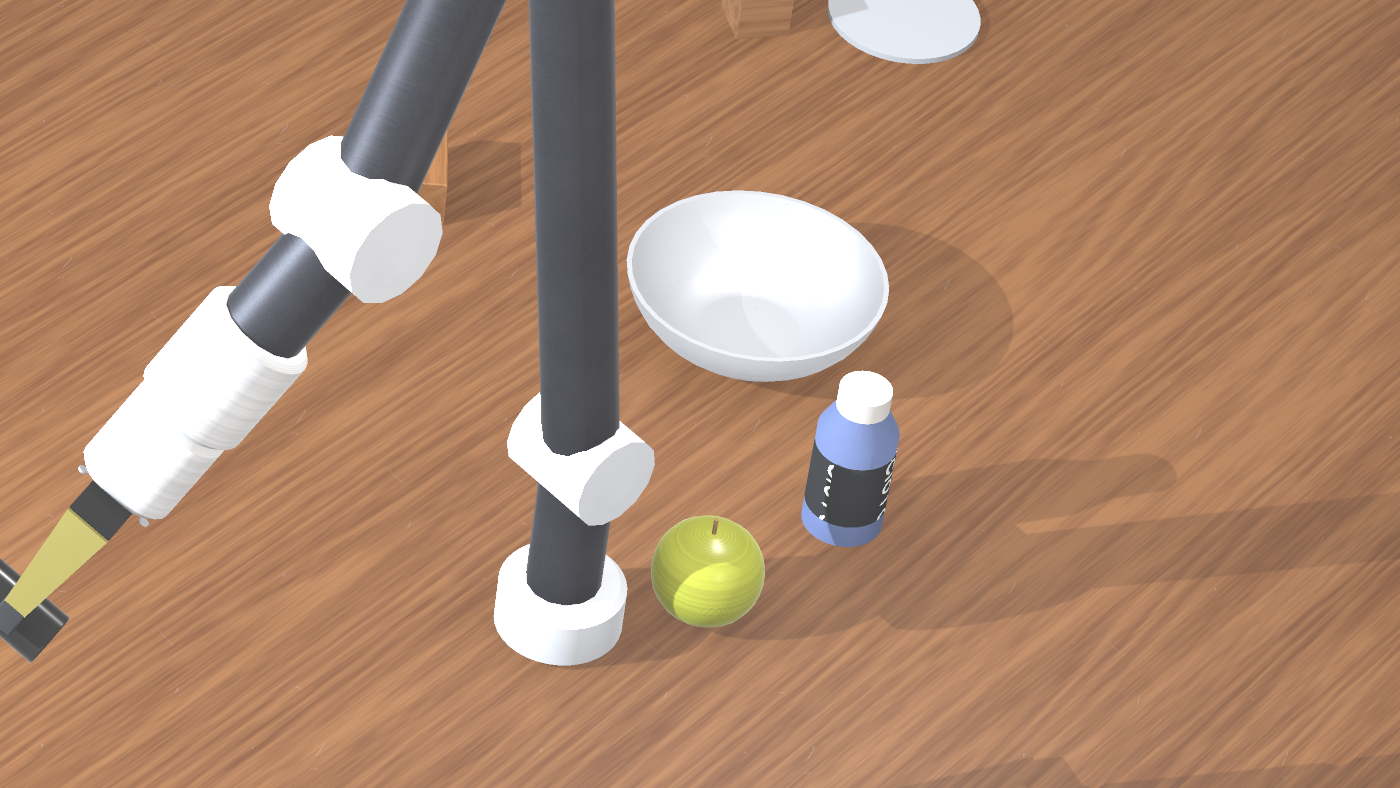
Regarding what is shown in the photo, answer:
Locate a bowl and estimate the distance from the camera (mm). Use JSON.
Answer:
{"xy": [756, 284], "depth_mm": 2790}

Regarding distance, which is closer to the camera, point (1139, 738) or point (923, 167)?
point (1139, 738)

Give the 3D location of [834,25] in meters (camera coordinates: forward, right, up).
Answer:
(2.999, 0.086, 0.236)

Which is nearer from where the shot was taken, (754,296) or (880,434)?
(880,434)

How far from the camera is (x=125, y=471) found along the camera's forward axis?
7.050ft

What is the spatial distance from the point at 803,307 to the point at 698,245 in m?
0.073

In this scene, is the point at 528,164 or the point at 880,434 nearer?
the point at 880,434

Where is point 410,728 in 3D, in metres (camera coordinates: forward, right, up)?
(2.487, -0.154, -0.177)

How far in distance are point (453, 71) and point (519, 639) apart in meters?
0.506

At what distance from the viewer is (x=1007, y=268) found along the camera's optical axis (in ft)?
9.309

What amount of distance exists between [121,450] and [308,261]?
132 millimetres

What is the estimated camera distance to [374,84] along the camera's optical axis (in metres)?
2.105

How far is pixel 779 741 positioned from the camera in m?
2.512

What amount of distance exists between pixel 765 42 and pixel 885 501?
1.494 ft

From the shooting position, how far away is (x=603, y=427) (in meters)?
2.437

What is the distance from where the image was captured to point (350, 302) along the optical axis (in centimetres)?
274.1

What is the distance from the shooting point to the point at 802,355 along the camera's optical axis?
9.011 feet

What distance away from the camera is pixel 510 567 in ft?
8.326
